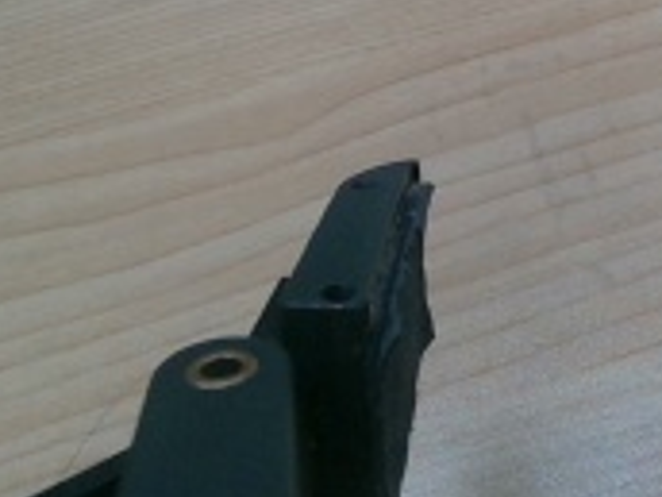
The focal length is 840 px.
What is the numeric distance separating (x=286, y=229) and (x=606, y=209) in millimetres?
64

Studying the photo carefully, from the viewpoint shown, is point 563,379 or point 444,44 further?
point 444,44

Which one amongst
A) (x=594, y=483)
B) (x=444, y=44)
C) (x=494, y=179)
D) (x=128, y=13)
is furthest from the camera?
(x=128, y=13)

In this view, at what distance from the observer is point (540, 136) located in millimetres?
167

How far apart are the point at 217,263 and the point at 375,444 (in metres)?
0.100

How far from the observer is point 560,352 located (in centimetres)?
14.3

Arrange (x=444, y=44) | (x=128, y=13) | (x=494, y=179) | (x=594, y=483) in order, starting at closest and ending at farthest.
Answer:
(x=594, y=483) < (x=494, y=179) < (x=444, y=44) < (x=128, y=13)

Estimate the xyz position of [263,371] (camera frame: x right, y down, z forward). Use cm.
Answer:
(-0.5, 1.0, 7.2)

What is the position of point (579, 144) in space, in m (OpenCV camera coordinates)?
(0.050, -0.021, 0.163)

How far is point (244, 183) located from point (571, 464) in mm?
89

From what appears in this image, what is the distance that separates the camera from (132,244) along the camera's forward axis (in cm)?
18.2

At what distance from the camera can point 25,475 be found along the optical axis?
0.532ft

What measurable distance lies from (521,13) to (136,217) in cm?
9.6

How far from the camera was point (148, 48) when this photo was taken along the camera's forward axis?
212 mm

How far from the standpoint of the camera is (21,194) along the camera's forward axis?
0.198 metres

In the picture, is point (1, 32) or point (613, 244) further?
point (1, 32)

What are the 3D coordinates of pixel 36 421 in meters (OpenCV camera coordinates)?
(-0.052, 0.031, 0.167)

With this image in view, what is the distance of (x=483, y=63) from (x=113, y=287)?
90 millimetres

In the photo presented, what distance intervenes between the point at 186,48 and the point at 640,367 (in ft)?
0.432

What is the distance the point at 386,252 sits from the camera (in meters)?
0.086

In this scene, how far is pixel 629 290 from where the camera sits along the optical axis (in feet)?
0.476

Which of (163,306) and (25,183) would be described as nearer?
(163,306)

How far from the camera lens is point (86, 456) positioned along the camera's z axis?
0.161 metres
